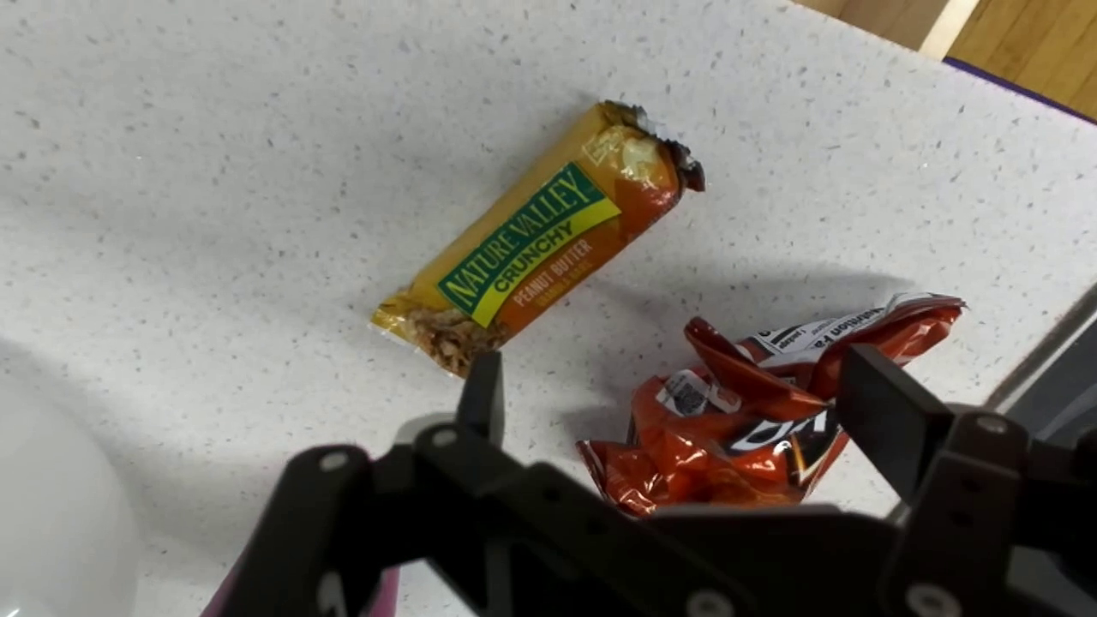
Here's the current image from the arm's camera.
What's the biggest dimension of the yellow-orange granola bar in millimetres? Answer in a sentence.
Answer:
Lengthwise, the yellow-orange granola bar comes in at around 117 mm.
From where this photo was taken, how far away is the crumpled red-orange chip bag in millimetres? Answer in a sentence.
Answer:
In this image, the depth of the crumpled red-orange chip bag is roughly 218 mm.
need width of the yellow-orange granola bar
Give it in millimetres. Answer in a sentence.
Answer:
The yellow-orange granola bar is approximately 42 mm in width.
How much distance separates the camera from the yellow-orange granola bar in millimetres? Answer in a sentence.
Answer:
Relative to the camera, the yellow-orange granola bar sits at a depth of 220 mm.
